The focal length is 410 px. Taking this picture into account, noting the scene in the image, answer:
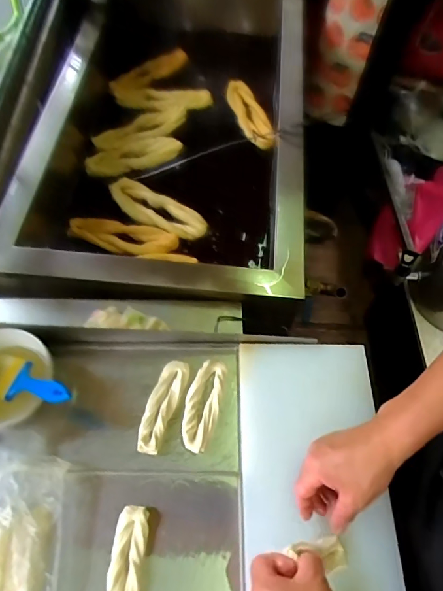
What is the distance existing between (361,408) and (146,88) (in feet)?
2.958

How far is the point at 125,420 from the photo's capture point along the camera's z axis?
22.31 inches

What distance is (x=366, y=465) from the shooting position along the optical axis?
41.6cm

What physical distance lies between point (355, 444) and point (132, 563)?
28.8cm

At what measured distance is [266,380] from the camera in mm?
627

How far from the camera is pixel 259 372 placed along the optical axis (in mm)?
627

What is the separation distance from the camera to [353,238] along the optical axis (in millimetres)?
1638

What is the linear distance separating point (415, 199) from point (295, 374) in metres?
1.033

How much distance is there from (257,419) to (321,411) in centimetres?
9.8

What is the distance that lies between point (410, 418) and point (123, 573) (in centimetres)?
36.2

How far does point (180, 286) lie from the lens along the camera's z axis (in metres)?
0.684

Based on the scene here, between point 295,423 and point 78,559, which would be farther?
point 295,423

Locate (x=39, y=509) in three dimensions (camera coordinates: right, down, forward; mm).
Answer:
(-211, 249, 474)

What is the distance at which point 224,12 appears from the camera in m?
1.179

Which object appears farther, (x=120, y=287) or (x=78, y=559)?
(x=120, y=287)

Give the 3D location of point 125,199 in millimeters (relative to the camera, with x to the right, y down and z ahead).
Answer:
(-214, -213, 906)

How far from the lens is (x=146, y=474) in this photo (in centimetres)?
52.8

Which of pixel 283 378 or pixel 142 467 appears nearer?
pixel 142 467

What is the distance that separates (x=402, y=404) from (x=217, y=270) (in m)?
0.368

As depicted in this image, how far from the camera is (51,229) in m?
0.876

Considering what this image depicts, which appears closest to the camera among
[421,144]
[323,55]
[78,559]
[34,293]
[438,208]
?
[78,559]

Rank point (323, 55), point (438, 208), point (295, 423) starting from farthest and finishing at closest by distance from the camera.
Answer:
point (438, 208) → point (323, 55) → point (295, 423)

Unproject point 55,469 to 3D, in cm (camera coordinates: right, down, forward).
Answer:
(-20.0, 21.0, 49.1)
